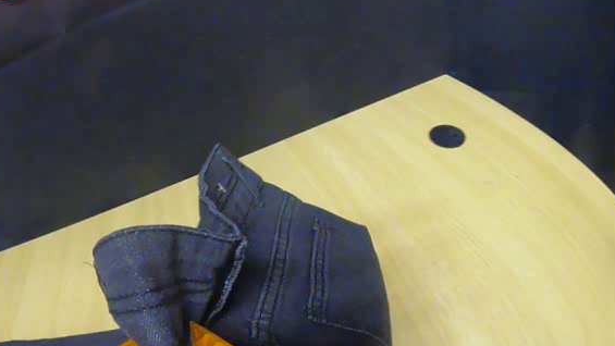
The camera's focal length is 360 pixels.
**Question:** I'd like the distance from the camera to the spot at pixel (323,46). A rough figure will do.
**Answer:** 45 cm.

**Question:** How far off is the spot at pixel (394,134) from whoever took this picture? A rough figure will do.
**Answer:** 51 cm.

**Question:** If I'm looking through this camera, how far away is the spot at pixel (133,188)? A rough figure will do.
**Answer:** 49 cm.

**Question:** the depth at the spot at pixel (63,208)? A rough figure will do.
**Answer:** 47 cm.

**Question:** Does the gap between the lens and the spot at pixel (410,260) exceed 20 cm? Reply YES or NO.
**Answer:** YES.

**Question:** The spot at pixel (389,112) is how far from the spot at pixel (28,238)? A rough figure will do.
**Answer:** 70 cm.

